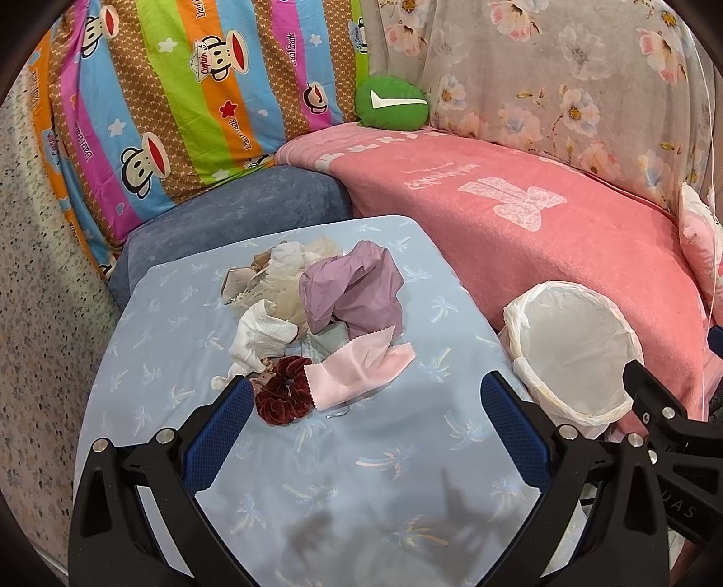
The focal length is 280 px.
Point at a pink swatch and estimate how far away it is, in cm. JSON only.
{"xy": [356, 370], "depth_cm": 27.9}
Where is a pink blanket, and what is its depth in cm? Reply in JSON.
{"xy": [519, 235], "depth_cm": 45.3}
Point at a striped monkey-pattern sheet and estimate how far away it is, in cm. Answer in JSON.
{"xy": [190, 104], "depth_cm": 61.8}
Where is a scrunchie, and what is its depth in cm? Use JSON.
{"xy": [284, 395], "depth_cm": 27.8}
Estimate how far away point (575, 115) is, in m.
0.610
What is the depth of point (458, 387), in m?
0.293
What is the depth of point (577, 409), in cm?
38.3
